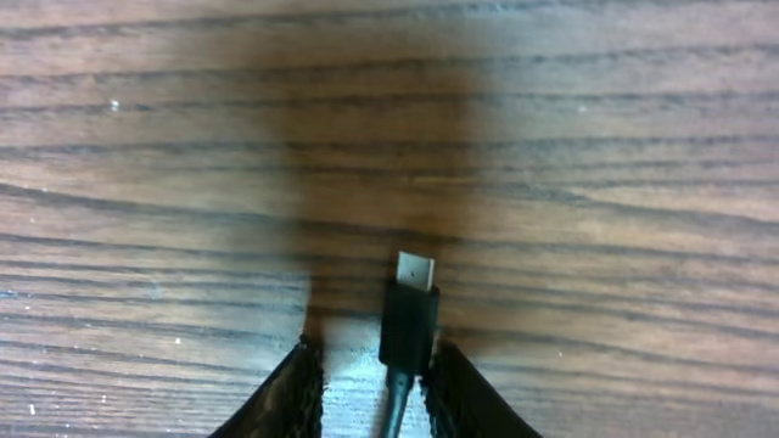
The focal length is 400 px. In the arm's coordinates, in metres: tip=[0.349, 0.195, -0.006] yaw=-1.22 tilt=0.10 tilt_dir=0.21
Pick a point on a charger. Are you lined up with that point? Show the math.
Charger: at (408, 323)
Spot straight below the gripper: (385, 361)
Offset right in the image ≈ 0.004 m
Offset up in the image ≈ 0.012 m
Image right, in the arm's axes = (cos(yaw), sin(yaw)) = (cos(-1.22), sin(-1.22)) = (0.344, -0.939)
Image up, in the arm's axes = (-sin(yaw), cos(yaw)) = (0.939, 0.344)
Move = offset right · image right + offset up · image up = 0.004 · (0.344, -0.939) + 0.012 · (0.939, 0.344) = (0.013, 0.000) m
New position = tip + move = (0.349, 0.195) + (0.013, 0.000) = (0.362, 0.195) m
Length of the move = √(0.013² + 0.000²) = 0.013 m
Lined up (within 0.02 m)? 0.013 < 0.02, so yes
